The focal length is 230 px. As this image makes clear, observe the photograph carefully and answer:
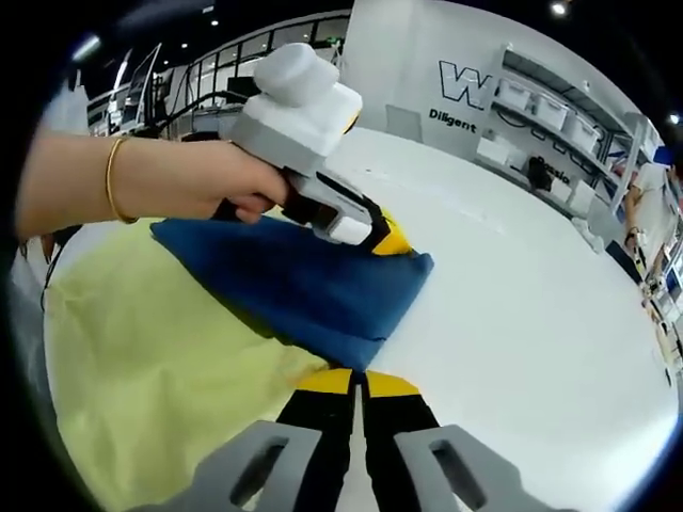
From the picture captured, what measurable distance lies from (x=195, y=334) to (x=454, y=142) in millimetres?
2618

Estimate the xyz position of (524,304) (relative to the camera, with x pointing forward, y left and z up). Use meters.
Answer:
(0.191, -0.185, -0.041)

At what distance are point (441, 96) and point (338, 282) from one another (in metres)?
2.604

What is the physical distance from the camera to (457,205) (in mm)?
350

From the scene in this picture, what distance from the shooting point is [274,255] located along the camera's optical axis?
0.600ft

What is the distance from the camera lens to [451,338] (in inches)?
6.00

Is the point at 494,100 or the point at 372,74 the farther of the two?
the point at 372,74

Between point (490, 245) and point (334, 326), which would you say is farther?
point (490, 245)

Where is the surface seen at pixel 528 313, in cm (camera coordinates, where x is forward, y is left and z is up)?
(18.2, -18.5, -4.9)

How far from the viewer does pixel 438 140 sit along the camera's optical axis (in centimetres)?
205.9

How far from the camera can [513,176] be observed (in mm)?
1408

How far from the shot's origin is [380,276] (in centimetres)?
17.9

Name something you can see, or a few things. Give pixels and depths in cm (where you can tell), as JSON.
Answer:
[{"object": "wide white table", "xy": [512, 320], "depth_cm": 17.2}, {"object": "thin gold bracelet", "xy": [109, 177]}, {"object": "blue garment", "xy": [304, 288], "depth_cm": 15.9}, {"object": "pale yellow template", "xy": [149, 363]}]

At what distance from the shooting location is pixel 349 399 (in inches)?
3.13

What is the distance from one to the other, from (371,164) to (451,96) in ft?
7.458

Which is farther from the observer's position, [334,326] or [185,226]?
[185,226]

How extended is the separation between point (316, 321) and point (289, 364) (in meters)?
0.033

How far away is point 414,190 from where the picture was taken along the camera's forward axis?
0.360m
